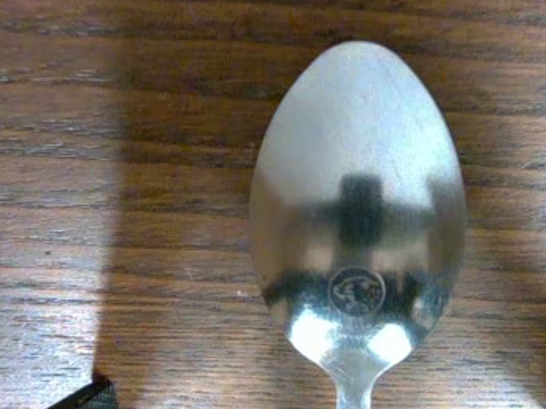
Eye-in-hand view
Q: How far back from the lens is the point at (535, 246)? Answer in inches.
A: 3.0 inches.
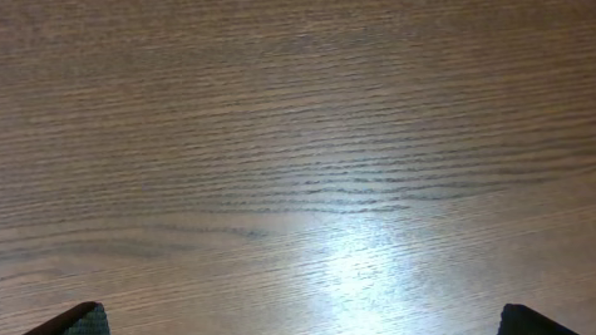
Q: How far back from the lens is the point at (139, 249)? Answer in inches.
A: 7.6 inches.
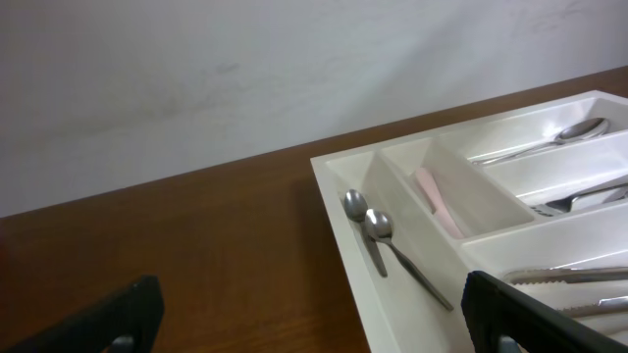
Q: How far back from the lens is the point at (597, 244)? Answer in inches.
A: 11.1 inches.
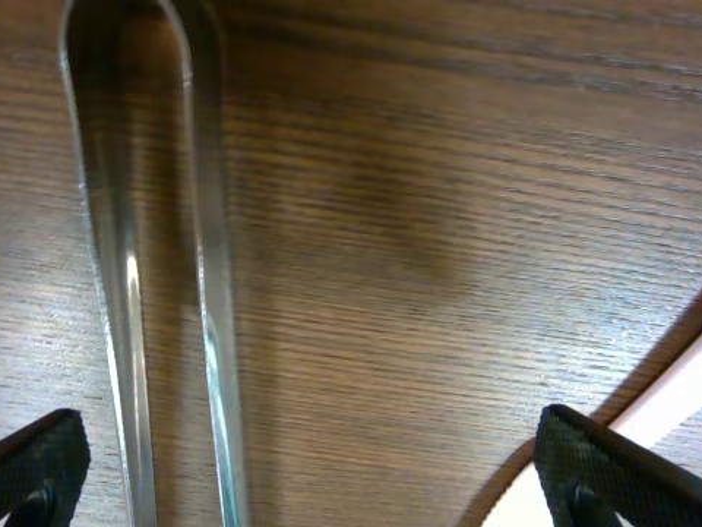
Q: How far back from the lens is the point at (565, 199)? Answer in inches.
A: 4.1 inches.
